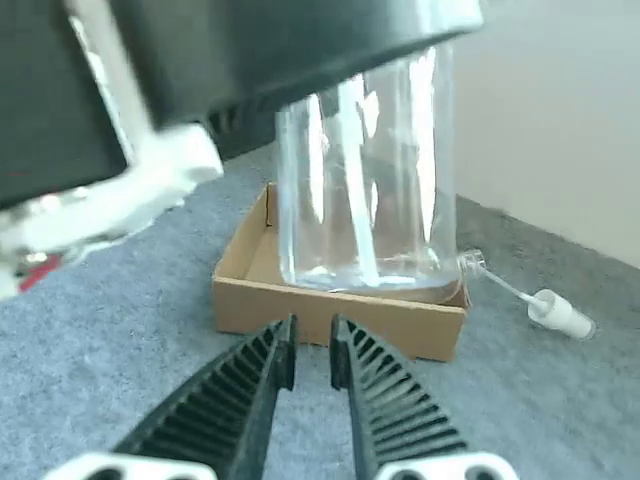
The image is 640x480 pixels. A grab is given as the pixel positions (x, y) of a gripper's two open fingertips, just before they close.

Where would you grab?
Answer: [[496, 294], [618, 360]]

